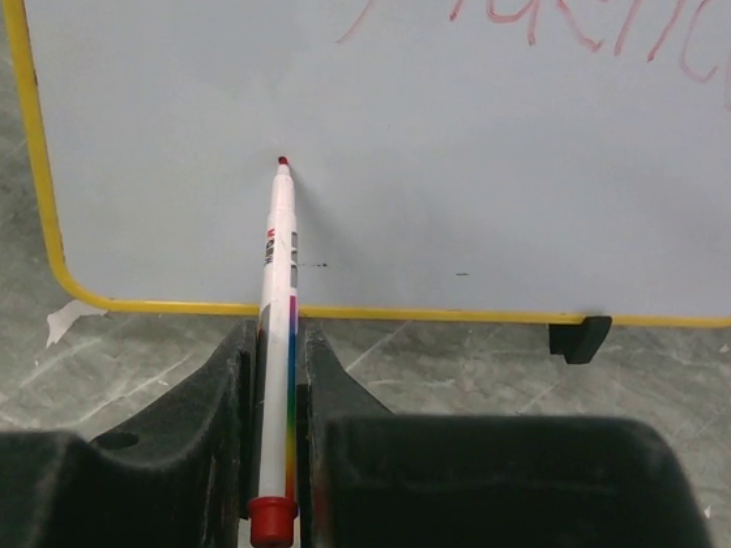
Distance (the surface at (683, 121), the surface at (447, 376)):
15.3 cm.
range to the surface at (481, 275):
26.3 cm.
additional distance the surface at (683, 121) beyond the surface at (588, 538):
19.7 cm.
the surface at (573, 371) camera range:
32.4 cm.
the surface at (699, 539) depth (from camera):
3.3 cm.
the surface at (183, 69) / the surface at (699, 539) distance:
18.3 cm.
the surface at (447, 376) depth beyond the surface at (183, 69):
12.1 cm.
